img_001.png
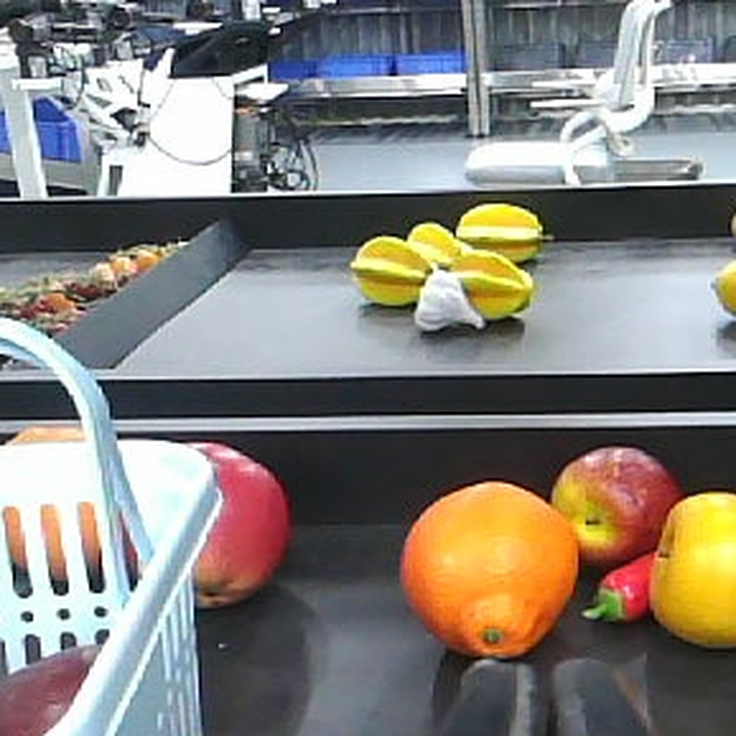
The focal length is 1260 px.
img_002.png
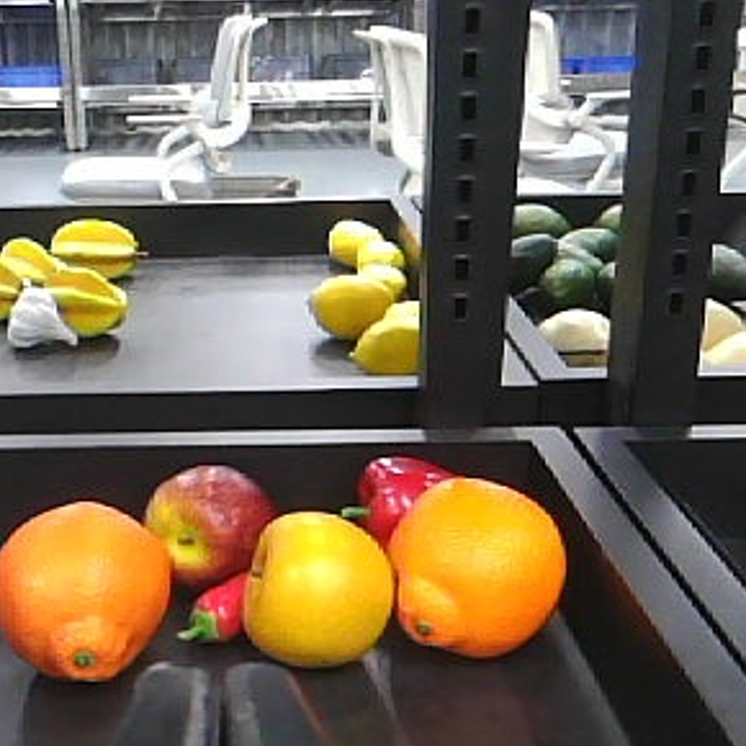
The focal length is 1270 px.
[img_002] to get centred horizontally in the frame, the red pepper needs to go right.
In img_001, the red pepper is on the right.
